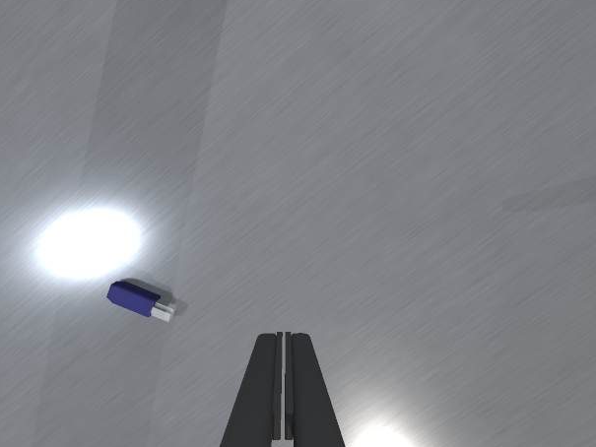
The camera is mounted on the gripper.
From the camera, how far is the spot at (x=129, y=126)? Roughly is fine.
Approximately 215 mm

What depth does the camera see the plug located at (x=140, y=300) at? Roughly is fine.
Approximately 224 mm

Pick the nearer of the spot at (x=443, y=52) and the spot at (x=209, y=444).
The spot at (x=443, y=52)

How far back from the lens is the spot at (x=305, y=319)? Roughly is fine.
Approximately 238 mm

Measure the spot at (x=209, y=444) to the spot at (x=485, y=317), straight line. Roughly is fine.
Approximately 259 mm

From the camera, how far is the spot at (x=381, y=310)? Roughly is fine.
Approximately 237 mm

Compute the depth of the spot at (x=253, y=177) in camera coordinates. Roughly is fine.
Approximately 221 mm

